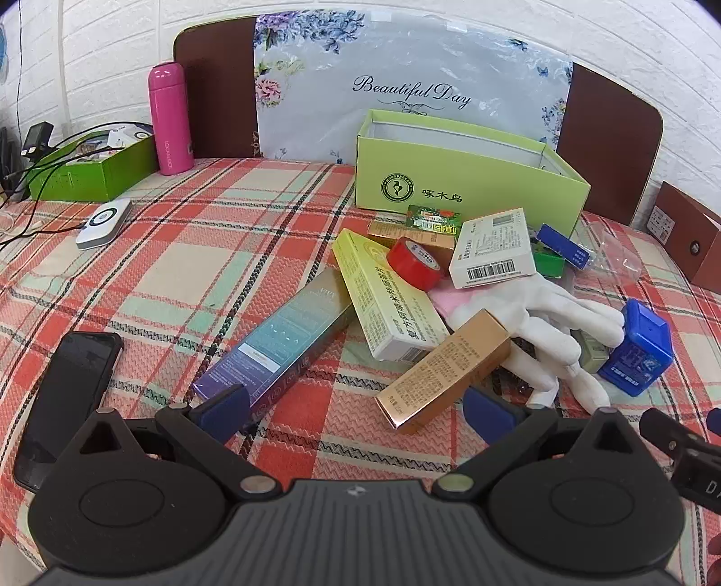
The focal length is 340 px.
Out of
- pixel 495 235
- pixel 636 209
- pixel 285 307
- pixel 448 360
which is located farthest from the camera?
pixel 636 209

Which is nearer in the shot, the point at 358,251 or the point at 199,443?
the point at 199,443

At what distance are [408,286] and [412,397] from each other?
3.97 inches

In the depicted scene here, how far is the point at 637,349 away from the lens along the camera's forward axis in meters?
0.191

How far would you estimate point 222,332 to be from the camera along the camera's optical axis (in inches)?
9.40

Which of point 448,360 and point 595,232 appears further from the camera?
point 595,232

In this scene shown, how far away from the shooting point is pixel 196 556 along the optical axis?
0.037 metres

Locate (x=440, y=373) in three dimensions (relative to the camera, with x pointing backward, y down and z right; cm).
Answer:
(-17.5, 3.7, 4.6)

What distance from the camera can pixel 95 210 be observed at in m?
0.375

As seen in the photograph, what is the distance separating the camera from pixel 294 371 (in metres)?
0.206

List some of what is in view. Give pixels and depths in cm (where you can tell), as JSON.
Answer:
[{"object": "pink bottle", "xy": [169, 120], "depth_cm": 41.8}, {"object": "dark green box", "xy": [90, 174], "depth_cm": 36.4}, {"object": "plaid cloth", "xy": [216, 253], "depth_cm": 30.9}, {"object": "phone", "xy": [68, 397]}, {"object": "red tape roll", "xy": [417, 264], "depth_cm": 25.1}, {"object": "yellow box", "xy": [388, 298], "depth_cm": 21.5}]

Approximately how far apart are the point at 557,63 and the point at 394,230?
15.41 inches

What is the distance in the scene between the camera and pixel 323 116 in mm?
458

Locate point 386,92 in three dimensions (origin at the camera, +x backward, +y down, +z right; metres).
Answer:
(-0.420, -0.312, 0.046)

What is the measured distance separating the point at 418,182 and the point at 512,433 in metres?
0.318

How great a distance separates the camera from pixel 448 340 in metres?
0.182

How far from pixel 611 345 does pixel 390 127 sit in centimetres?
41.9

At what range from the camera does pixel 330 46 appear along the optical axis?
379 mm
